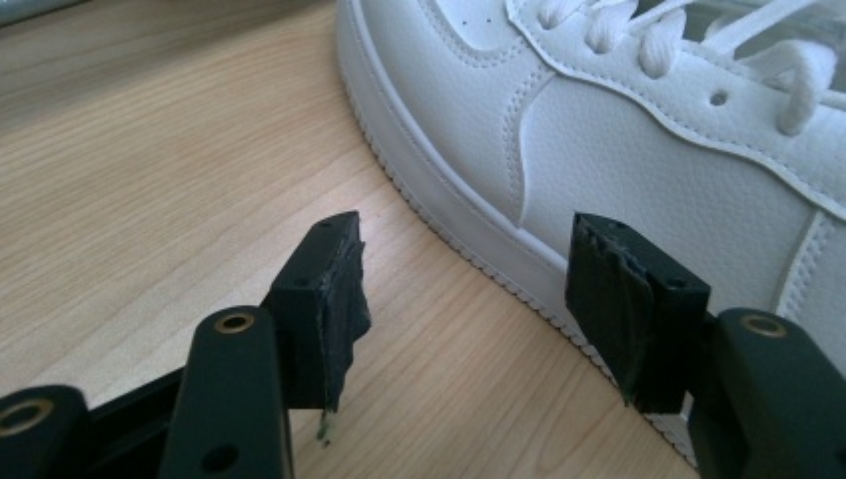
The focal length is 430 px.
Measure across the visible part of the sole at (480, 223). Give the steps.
Actual size ≈ 15.5 cm
Edge pixels: (338, 48), (595, 364)
Size in the image = √((595 − 338)² + (364 − 48)²) = 407 px
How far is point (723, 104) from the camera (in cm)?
10.2
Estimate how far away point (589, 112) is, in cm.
11.8
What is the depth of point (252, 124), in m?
0.162
